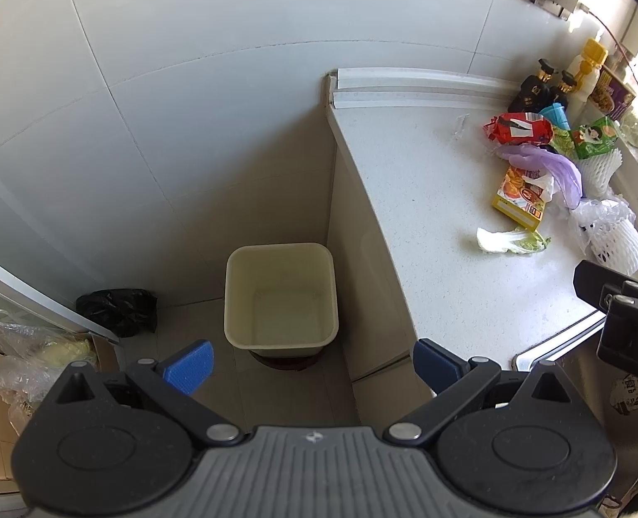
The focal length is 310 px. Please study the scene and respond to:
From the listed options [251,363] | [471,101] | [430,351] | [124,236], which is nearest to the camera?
[430,351]

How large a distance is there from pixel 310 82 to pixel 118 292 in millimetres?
838

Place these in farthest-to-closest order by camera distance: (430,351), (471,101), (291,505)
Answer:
(471,101), (430,351), (291,505)

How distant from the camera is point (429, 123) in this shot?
1.447 feet

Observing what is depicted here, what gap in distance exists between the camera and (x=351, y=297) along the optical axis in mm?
656

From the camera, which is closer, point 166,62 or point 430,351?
point 430,351

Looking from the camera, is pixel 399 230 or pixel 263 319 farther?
pixel 263 319

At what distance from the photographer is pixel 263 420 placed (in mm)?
847

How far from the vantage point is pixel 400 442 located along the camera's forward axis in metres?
0.05

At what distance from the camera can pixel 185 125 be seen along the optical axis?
42.3 cm

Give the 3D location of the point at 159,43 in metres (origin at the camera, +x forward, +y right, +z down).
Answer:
(0.288, -0.207, -0.285)

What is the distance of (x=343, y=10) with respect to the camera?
31.2cm

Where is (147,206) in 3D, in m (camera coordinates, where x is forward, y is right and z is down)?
(0.555, -0.352, -0.111)

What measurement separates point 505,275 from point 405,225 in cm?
14.2

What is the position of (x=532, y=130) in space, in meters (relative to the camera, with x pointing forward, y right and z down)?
(0.349, 0.319, -0.197)

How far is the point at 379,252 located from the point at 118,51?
44.5 cm

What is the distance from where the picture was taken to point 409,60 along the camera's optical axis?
1.321 feet

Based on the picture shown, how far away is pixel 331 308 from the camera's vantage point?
599mm

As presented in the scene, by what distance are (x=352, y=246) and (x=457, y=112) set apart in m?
0.32

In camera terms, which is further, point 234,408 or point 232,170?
point 234,408

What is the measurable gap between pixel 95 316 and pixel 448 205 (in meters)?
1.07

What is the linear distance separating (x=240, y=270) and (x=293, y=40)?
1.559 ft

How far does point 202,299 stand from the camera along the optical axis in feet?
3.33
